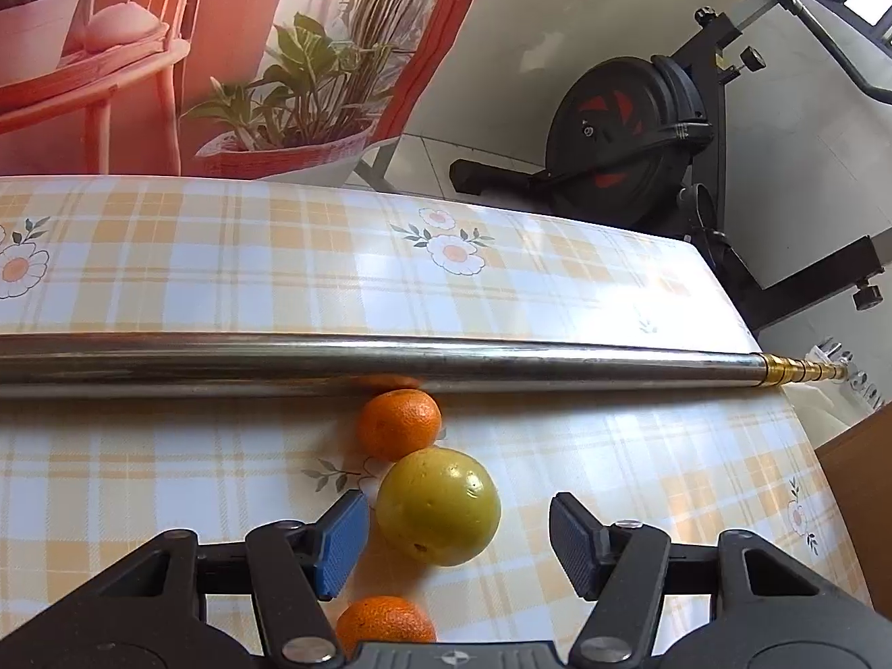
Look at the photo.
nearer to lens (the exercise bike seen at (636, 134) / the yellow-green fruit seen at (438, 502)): the yellow-green fruit
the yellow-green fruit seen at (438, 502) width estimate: 4.6 cm
